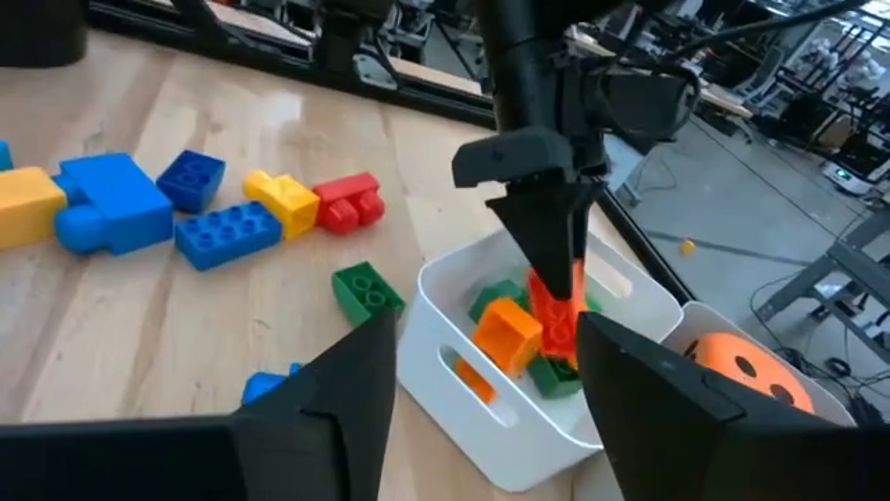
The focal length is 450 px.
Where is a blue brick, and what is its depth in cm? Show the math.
Position in the image: (220, 235)
Endpoints: (220, 210), (236, 258)
Apparent span = sqrt((236 - 220)^2 + (258 - 210)^2) = 51 px
True span: about 3.5 cm
Depth = focal length * true span / apparent span = 450 * 3.5 / 51 = 30.9 cm
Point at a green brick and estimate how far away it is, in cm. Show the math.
Position in the image: (366, 294)
Endpoints: (338, 302), (388, 285)
Apparent span = sqrt((388 - 338)^2 + (302 - 285)^2) = 53 px
True span: about 3.7 cm
Depth = focal length * true span / apparent span = 450 * 3.7 / 53 = 31.4 cm
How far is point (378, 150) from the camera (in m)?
0.512
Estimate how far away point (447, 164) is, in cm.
55.0
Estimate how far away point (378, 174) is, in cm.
47.6
